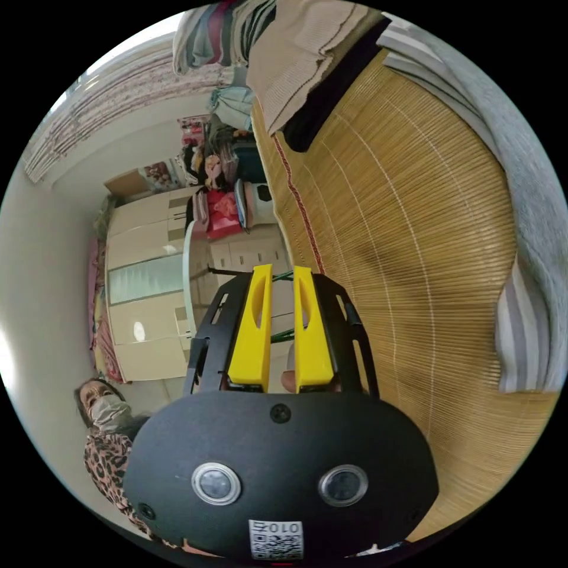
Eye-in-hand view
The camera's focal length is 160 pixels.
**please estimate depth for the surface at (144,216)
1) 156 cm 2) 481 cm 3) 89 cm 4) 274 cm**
1) 156 cm

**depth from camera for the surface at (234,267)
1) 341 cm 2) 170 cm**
2) 170 cm

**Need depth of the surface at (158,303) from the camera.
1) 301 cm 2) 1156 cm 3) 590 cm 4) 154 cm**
4) 154 cm

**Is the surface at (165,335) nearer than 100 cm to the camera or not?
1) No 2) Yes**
1) No

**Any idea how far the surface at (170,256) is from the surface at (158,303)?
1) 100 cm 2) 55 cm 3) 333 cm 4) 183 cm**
2) 55 cm

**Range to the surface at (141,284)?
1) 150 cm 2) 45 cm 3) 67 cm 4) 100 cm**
1) 150 cm

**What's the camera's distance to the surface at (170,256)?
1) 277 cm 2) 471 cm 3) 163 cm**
3) 163 cm

